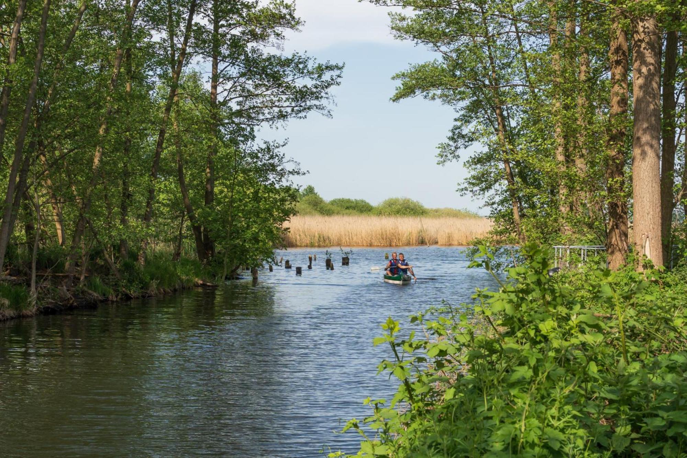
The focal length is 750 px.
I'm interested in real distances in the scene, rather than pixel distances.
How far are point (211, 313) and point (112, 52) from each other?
8.17 meters

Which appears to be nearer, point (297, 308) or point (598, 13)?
point (598, 13)

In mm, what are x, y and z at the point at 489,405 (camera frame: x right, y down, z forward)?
(989, 1194, 5105)

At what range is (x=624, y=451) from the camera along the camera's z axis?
5031mm

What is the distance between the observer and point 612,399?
525cm

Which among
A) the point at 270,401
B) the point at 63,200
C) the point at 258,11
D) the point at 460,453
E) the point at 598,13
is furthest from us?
the point at 258,11

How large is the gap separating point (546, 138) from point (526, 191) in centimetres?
139

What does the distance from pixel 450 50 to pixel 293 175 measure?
873 centimetres

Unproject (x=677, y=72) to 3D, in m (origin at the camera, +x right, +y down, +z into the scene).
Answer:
(8.31, -3.89, 18.77)

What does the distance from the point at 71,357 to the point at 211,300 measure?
10.6 metres

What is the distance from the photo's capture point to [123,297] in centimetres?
2411

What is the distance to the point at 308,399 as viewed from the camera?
1033 centimetres

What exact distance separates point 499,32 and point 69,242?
14375 mm

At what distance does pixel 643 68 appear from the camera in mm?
13711

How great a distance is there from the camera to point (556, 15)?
17938mm

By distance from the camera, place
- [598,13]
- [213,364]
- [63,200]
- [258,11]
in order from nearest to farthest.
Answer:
[213,364] < [598,13] < [63,200] < [258,11]

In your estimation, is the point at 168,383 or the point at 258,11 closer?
the point at 168,383

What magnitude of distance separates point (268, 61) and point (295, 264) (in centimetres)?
1704

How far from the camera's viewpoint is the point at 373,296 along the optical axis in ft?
85.9

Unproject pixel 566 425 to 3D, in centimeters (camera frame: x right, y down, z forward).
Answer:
(139, 122, 470)

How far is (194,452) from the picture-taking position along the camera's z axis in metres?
7.88

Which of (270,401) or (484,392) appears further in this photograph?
(270,401)

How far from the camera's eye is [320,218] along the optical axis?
56719mm
